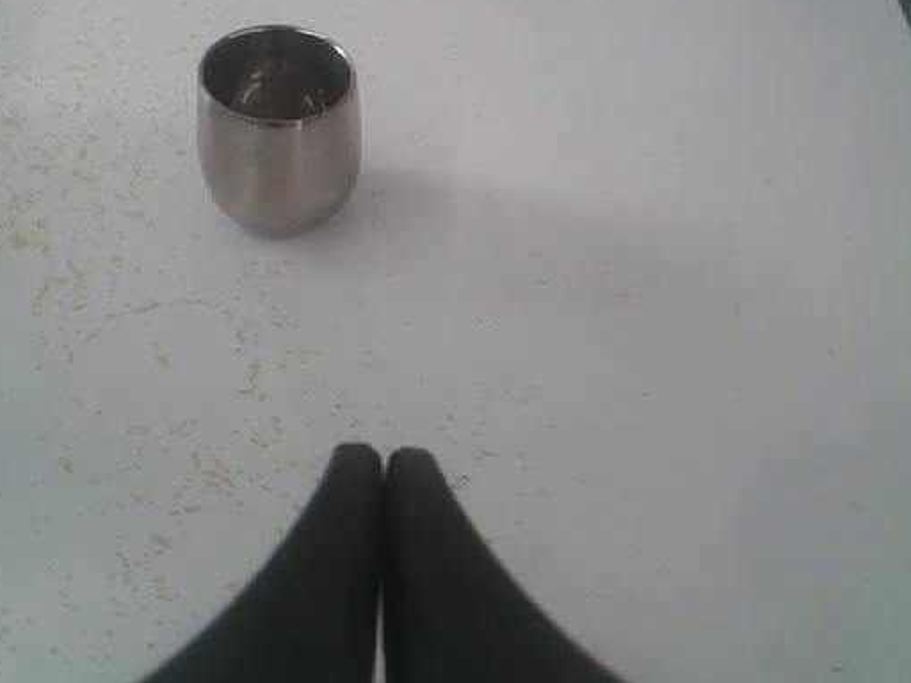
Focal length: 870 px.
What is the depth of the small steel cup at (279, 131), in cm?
38.9
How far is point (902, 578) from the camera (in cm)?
32.4
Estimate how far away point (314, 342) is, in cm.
37.7
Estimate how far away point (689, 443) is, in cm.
35.5
